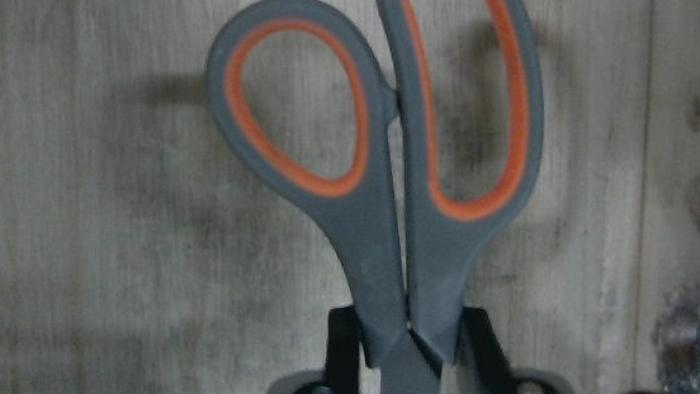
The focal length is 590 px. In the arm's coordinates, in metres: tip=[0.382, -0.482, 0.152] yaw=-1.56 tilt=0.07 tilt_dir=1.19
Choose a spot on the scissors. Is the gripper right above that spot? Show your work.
Scissors: at (410, 322)
Going straight down, the gripper lands at: (407, 343)
Error right in the image ≈ 0.001 m
Error up in the image ≈ 0.013 m
Image right, in the arm's axes = (cos(yaw), sin(yaw)) = (cos(-1.56), sin(-1.56)) = (0.011, -1.000)
Image up, in the arm's axes = (-sin(yaw), cos(yaw)) = (1.000, 0.011)
Move = error right × image right + error up × image up = 0.001 × (0.011, -1.000) + 0.013 × (1.000, 0.011) = (0.013, -0.001) m
Target = tip + move = (0.382, -0.482) + (0.013, -0.001) = (0.395, -0.483) m
Distance to move = √(0.013² + (-0.001)²) = 0.013 m
Lined up (within 0.02 m)? 0.013 < 0.02, so yes
